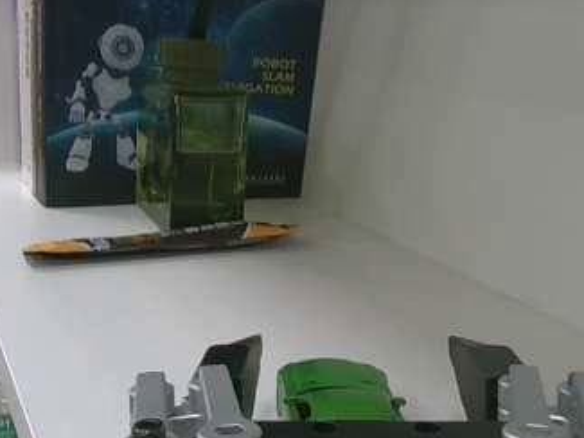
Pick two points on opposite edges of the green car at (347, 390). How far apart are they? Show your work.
True span ≈ 3.6 cm
Edges: (279, 390), (390, 390)
Apparent span = 390 - 279 = 111 px
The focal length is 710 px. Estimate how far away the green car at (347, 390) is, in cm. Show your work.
Distance from the camera = focal length * true span / apparent span = 710 * 3.6 / 111 = 23.0 cm
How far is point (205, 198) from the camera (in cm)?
42.2
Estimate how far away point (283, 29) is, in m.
0.500
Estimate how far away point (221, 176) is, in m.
0.422
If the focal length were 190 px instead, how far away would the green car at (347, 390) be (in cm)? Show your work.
Distance from the camera = focal length * true span / apparent span = 190 * 3.6 / 111 = 6.2 cm
